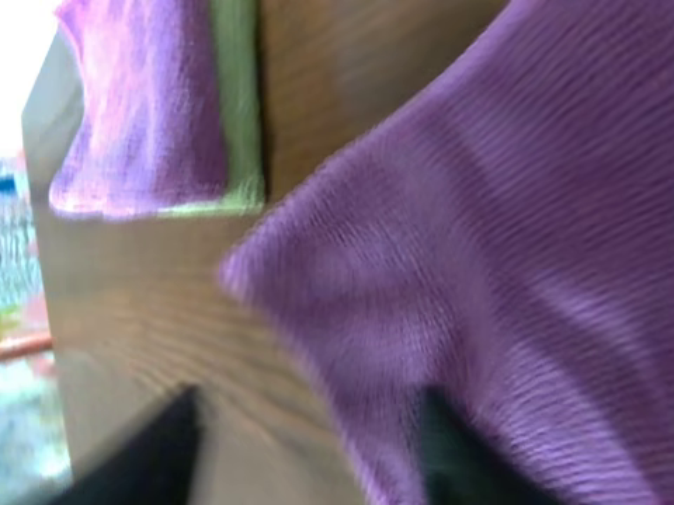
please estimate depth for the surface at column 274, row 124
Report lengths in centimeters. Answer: The depth is 19.4 cm.
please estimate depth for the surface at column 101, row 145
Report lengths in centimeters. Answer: The depth is 22.8 cm.
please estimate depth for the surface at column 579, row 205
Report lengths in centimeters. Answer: The depth is 10.1 cm.
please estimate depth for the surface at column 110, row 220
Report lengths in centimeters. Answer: The depth is 37.5 cm.
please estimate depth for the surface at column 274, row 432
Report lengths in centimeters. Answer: The depth is 22.3 cm.
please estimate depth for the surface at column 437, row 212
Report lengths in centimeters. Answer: The depth is 12.2 cm.
